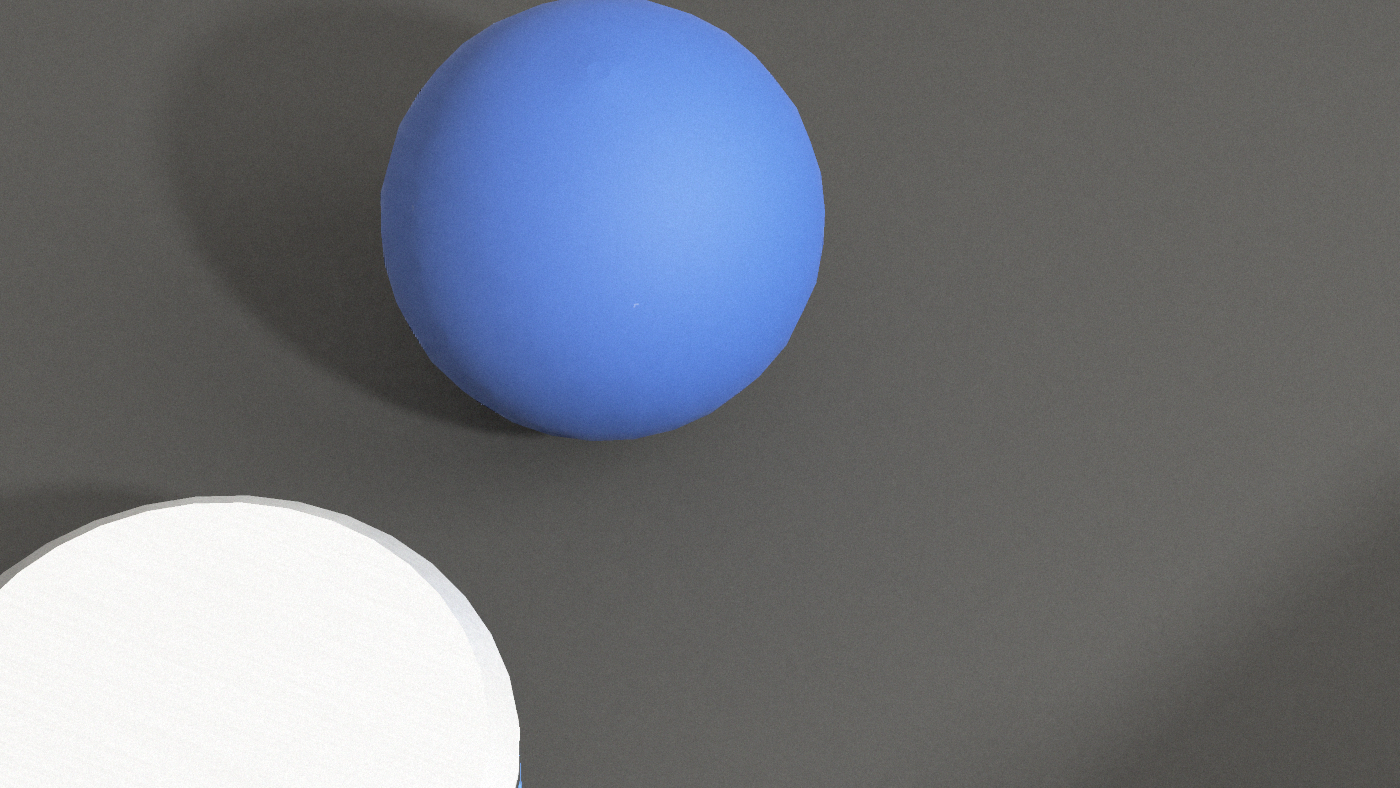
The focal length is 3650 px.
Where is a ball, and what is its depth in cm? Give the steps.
Location: (602, 218)
Opposite edges: (381, 220), (824, 220)
Apparent span = 824 - 381 = 443 px
Actual span ~ 6.5 cm
Depth = focal length * actual span / apparent span = 3650 * 6.5 / 443 = 53.6 cm
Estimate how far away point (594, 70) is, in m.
0.52
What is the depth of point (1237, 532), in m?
0.56
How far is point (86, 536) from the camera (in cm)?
51.2
